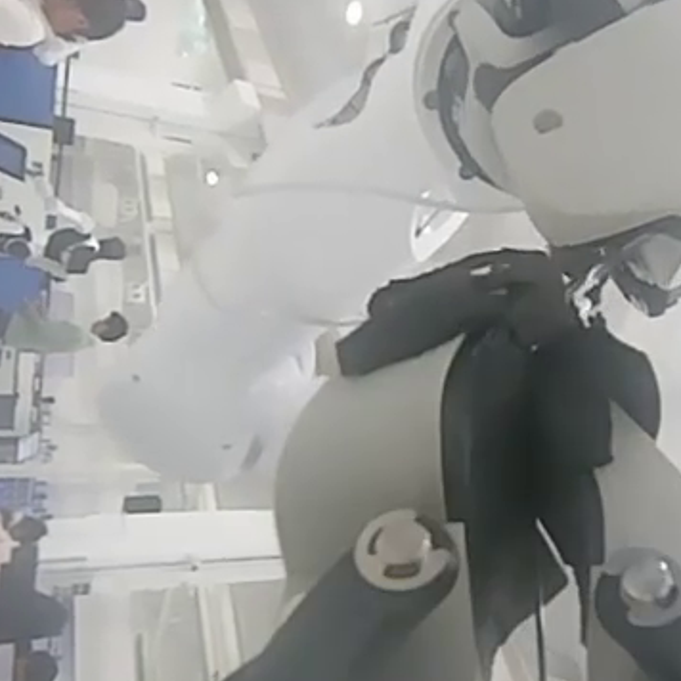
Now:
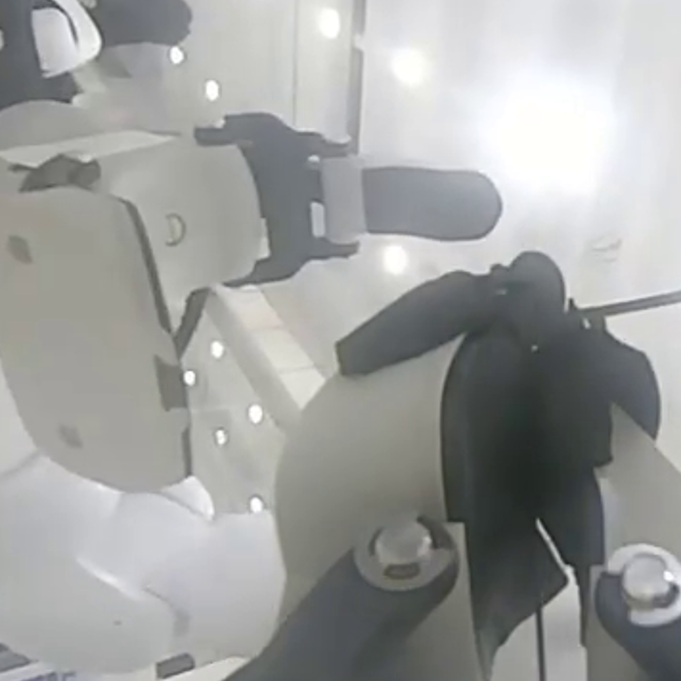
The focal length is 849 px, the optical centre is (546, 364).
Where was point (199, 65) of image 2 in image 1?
out of view
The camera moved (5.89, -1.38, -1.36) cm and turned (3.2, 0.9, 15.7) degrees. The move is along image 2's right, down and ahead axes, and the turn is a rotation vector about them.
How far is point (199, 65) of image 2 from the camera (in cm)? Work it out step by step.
Match in image 1: out of view, so can't triangulate
Estimated depth ≈ 686.8 cm
